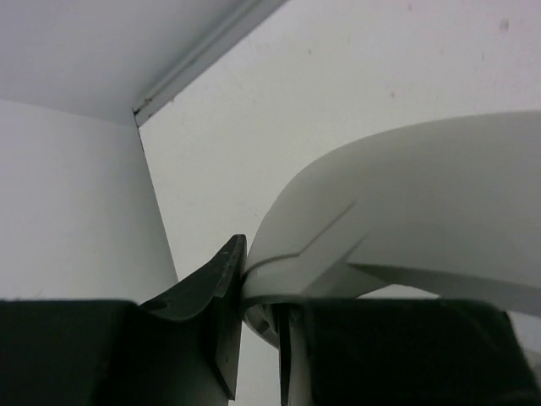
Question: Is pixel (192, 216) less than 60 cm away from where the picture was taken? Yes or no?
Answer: yes

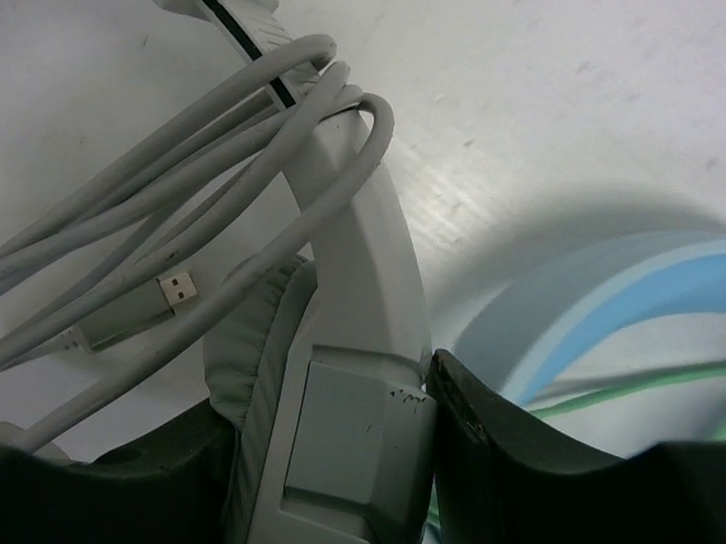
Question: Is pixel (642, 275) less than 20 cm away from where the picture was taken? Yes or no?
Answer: yes

